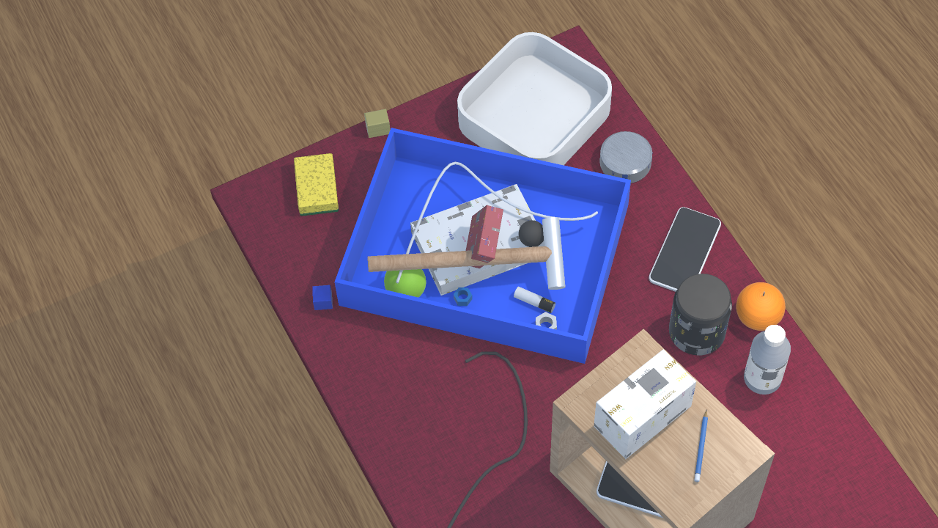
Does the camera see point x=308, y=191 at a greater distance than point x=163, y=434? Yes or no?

no

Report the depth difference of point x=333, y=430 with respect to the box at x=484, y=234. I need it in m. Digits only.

0.68

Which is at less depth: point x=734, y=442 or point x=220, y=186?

point x=734, y=442

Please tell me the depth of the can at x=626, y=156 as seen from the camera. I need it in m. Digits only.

2.77

